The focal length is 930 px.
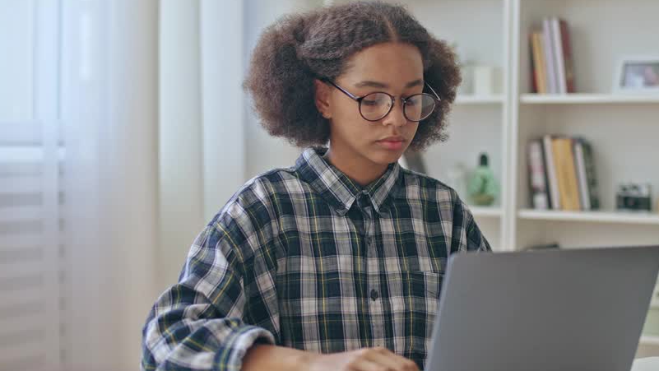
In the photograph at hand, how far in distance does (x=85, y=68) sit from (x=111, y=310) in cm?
64

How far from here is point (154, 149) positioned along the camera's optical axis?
2.60 m

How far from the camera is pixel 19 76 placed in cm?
236

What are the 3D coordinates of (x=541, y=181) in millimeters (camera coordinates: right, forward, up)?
(739, 3199, 15)

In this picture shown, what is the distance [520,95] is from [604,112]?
1.20 ft

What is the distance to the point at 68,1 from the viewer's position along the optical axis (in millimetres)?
2416

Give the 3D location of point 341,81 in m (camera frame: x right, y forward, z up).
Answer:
(0.02, 1.60, 0.18)

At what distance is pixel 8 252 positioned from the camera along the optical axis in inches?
91.4

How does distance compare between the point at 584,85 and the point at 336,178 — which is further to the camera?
the point at 584,85

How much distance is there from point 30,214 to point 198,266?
1.12 m

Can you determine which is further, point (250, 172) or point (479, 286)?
point (250, 172)

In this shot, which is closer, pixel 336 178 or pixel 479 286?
pixel 479 286

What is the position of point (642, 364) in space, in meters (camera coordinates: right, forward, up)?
(0.47, 1.37, -0.27)

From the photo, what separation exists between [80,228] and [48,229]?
0.34 ft

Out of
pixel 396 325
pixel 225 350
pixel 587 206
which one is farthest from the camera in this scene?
pixel 587 206

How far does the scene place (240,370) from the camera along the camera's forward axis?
1232 mm

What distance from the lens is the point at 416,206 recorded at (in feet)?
5.44

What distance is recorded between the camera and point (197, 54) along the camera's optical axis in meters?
2.88

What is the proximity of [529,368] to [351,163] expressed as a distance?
64 centimetres

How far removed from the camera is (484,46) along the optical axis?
3.46 meters

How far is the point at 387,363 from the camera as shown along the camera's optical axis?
44.5 inches

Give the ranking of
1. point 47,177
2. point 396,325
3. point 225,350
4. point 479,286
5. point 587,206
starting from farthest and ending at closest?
1. point 587,206
2. point 47,177
3. point 396,325
4. point 225,350
5. point 479,286

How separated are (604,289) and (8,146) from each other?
1719 millimetres
